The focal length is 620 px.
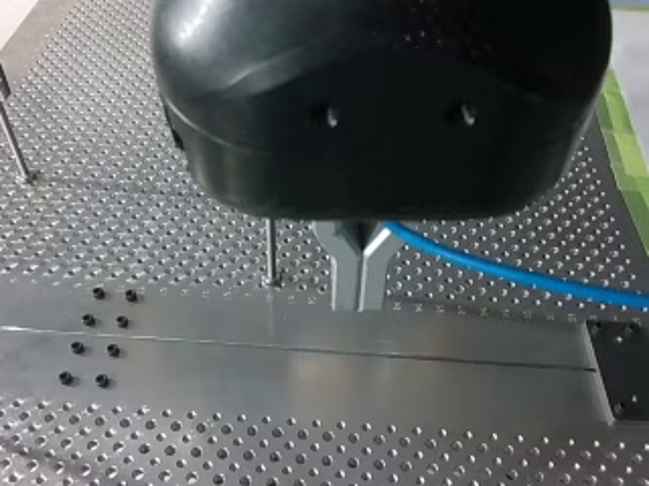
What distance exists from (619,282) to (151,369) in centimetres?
44.8

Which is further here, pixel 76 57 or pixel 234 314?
pixel 76 57

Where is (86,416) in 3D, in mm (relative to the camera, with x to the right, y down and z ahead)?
(-189, 138, 484)

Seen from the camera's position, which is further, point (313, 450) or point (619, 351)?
point (619, 351)

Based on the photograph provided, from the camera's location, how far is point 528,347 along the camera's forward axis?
55.2 centimetres

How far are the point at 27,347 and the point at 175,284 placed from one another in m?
0.137

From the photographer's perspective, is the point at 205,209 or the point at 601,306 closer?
the point at 601,306

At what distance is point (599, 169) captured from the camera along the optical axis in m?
0.731

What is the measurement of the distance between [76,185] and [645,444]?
597 millimetres

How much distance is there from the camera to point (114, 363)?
1.699 ft

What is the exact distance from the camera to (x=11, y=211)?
63.8 cm

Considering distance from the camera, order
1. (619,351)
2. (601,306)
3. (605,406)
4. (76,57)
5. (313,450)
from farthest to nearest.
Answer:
1. (76,57)
2. (601,306)
3. (619,351)
4. (605,406)
5. (313,450)

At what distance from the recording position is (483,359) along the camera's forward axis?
540 millimetres

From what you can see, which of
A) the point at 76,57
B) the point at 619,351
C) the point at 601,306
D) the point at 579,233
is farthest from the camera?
the point at 76,57

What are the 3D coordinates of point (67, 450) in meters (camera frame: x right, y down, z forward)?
(-0.195, 0.158, 0.464)

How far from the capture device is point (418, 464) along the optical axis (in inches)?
18.51

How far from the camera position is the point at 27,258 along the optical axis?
0.595 m

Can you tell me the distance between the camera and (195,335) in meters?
0.543

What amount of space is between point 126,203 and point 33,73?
0.976ft

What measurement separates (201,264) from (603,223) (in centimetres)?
42.4

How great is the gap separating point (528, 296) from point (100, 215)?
43.8cm

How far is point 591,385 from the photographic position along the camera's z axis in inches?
20.76

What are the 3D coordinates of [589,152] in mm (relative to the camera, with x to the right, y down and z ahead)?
(316, -108, 751)
